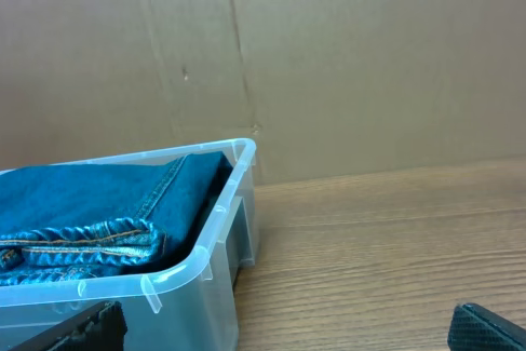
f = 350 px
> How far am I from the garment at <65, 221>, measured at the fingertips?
271 mm
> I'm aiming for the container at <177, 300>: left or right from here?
Left
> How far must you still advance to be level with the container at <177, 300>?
99 mm
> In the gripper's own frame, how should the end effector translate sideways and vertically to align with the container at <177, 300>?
69 mm to the left, 82 mm down
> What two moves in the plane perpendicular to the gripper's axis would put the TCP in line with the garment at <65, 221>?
187 mm to the left, 72 mm down
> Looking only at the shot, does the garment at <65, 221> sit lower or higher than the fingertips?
Higher
